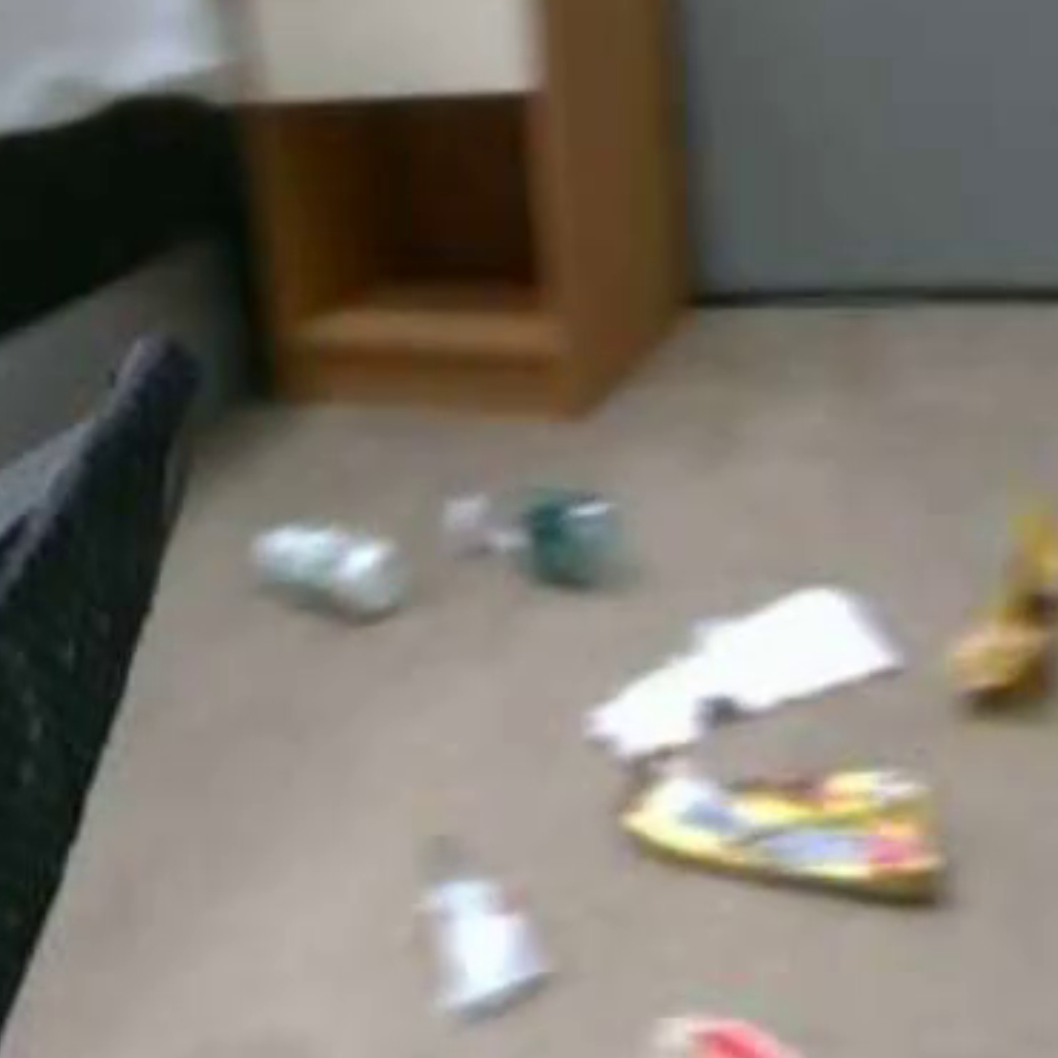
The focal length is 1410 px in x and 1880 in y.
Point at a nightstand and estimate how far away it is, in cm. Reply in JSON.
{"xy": [490, 55], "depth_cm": 139.2}
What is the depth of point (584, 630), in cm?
111.3
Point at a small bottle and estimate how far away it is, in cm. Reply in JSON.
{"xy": [338, 570], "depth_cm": 115.4}
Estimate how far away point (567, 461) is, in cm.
140.1
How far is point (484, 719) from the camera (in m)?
1.01
